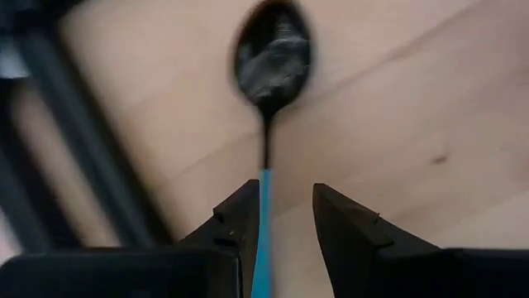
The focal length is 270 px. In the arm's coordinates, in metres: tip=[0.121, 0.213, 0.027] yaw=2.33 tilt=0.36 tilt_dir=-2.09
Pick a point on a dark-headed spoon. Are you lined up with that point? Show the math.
Dark-headed spoon: pixel (272, 59)
Where the gripper would land: (292, 186)
Gap right in the image ≈ -0.009 m
Gap up in the image ≈ 0.063 m
Image right, in the arm's axes = (cos(yaw), sin(yaw)) = (cos(2.33), sin(2.33)) = (-0.688, 0.725)
Image up, in the arm's axes = (-sin(yaw), cos(yaw)) = (-0.725, -0.688)
Move = gap right × image right + gap up × image up = -0.009 × (-0.688, 0.725) + 0.063 × (-0.725, -0.688) = (-0.039, -0.050) m
Target = tip + move = (0.121, 0.213) + (-0.039, -0.050) = (0.082, 0.163) m
Length of the move = √((-0.039)² + (-0.050)²) = 0.063 m
Lined up (within 0.02 m)? 0.063 ≥ 0.02, so no
